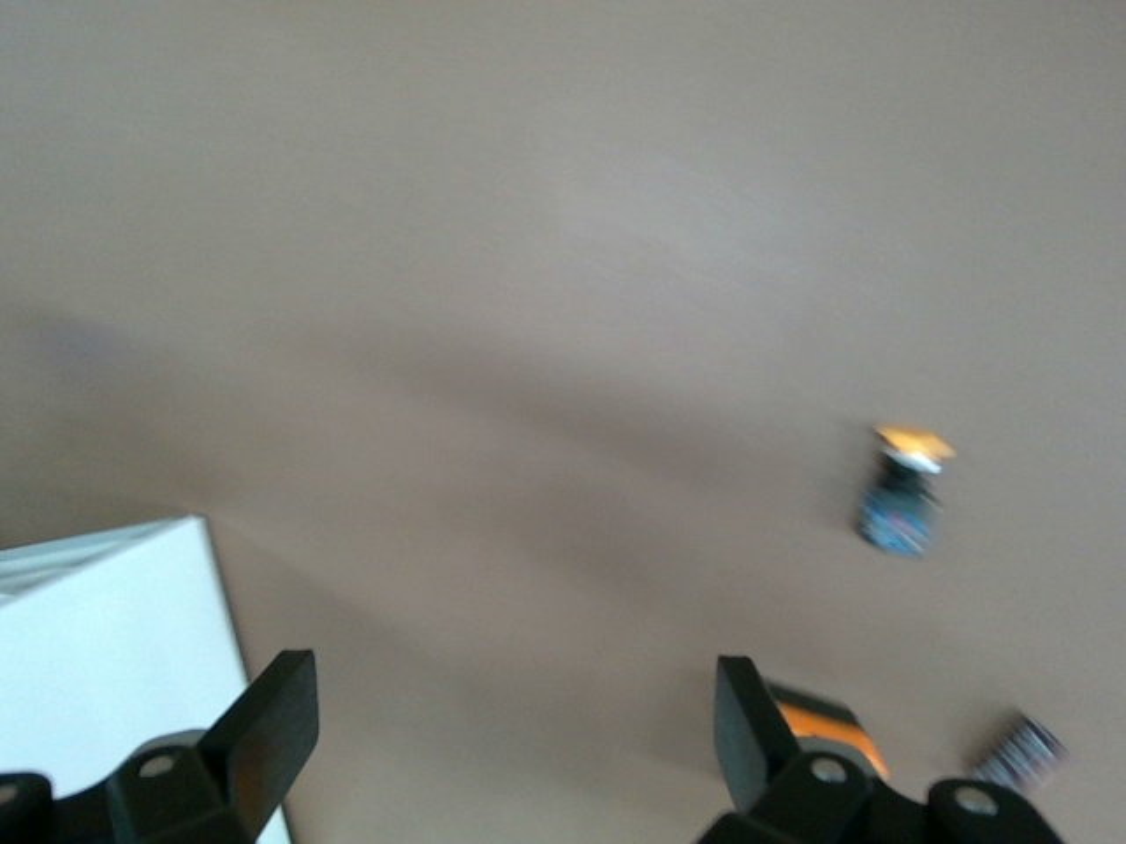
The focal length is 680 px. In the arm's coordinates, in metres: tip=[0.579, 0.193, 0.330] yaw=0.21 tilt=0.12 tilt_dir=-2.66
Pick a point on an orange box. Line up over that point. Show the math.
Orange box: pixel (831, 723)
Going straight down, the gripper lands at: (601, 439)
Gap right in the picture ≈ 0.162 m
Gap up in the picture ≈ -0.200 m
Picture right, in the arm's axes = (cos(yaw), sin(yaw)) = (cos(0.21), sin(0.21)) = (0.978, 0.208)
Picture up, in the arm's axes = (-sin(yaw), cos(yaw)) = (-0.208, 0.978)
Move = gap right * picture right + gap up * picture up = 0.162 * (0.978, 0.208) + (-0.200) * (-0.208, 0.978) = (0.200, -0.162) m
Goal = tip + move = (0.579, 0.193) + (0.200, -0.162) = (0.779, 0.031) m
Length of the move = sqrt(0.200^2 + (-0.162)^2) = 0.257 m
Already lined up (within 0.02 m)? 0.257 >= 0.02, so no
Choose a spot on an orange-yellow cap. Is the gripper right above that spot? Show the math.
Orange-yellow cap: pixel (915, 442)
Going straight down, the gripper lands at: (601, 439)
Gap right in the picture ≈ 0.207 m
Gap up in the picture ≈ 0.002 m
Picture right, in the arm's axes = (cos(yaw), sin(yaw)) = (cos(0.21), sin(0.21)) = (0.978, 0.208)
Picture up, in the arm's axes = (-sin(yaw), cos(yaw)) = (-0.208, 0.978)
Move = gap right * picture right + gap up * picture up = 0.207 * (0.978, 0.208) + 0.002 * (-0.208, 0.978) = (0.202, 0.045) m
Goal = tip + move = (0.579, 0.193) + (0.202, 0.045) = (0.781, 0.238) m
Length of the move = sqrt(0.202^2 + 0.045^2) = 0.207 m
Lined up (within 0.02 m)? 0.207 >= 0.02, so no
